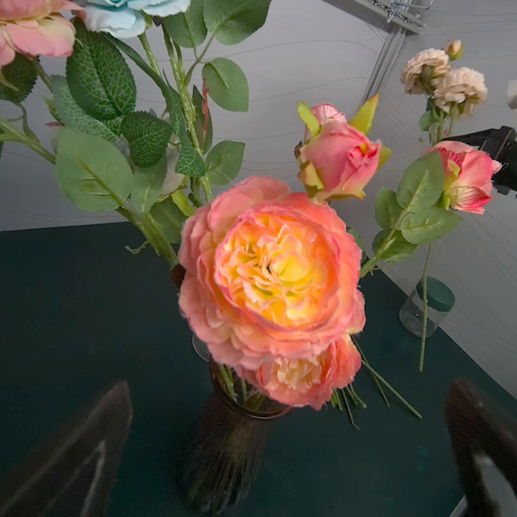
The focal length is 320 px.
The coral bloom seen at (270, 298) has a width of 76 mm.
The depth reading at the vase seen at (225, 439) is 327 mm.
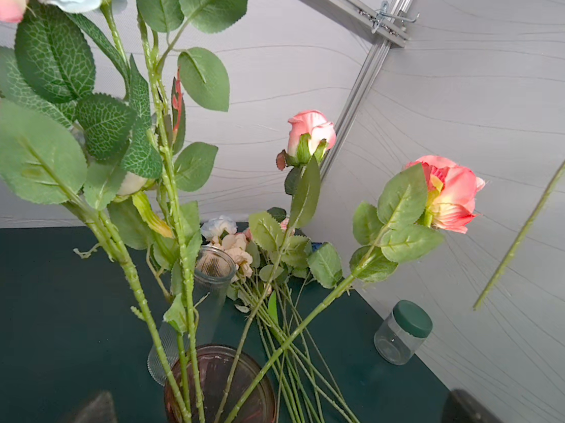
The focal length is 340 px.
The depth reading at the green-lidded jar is 698 mm.
